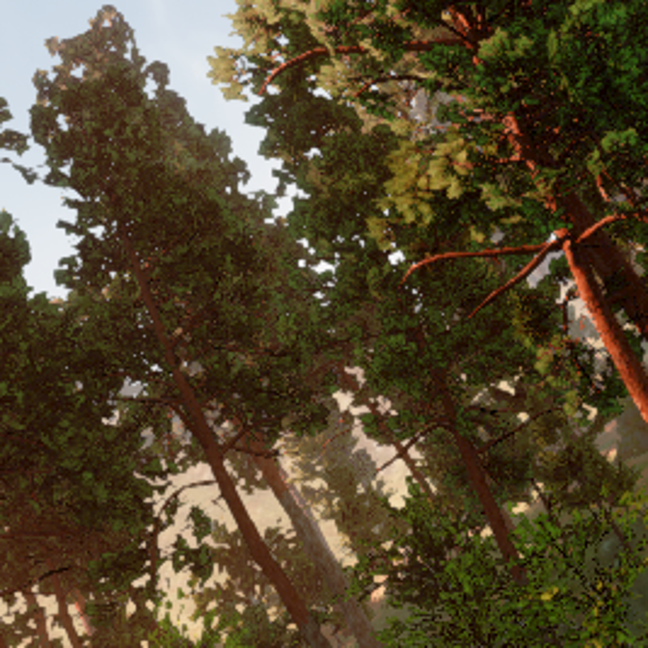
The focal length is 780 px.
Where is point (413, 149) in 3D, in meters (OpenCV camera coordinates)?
(2.20, -4.06, 18.12)

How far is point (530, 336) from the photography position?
17.3 meters

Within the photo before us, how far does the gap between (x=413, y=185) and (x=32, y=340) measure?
1737cm

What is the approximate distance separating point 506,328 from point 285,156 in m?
9.34

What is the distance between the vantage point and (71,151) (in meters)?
30.1

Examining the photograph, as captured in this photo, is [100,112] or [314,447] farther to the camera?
[314,447]

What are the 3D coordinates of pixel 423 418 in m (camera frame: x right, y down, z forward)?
(2.95, 2.72, 21.91)

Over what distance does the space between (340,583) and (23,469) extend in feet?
72.4

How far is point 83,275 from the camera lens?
35.2 m

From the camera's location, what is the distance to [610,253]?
17.1m

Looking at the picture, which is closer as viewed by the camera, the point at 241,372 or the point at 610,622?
the point at 610,622

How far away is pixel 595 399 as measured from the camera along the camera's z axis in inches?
633

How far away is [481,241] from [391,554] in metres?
16.7

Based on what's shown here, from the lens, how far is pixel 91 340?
102ft

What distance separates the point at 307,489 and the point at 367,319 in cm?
2678

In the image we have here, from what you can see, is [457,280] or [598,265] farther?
[457,280]

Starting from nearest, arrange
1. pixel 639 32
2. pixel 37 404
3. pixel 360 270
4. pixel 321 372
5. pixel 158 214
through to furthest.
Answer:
pixel 639 32 → pixel 360 270 → pixel 37 404 → pixel 158 214 → pixel 321 372

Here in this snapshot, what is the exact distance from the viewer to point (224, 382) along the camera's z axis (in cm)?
3146

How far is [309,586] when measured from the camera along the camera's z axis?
177ft

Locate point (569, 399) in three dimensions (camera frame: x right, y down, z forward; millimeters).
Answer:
(5218, 1600, 15739)

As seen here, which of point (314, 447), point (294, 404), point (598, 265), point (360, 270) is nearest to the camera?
point (598, 265)

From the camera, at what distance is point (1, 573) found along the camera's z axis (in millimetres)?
42152

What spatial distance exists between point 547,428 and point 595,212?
52.5 ft
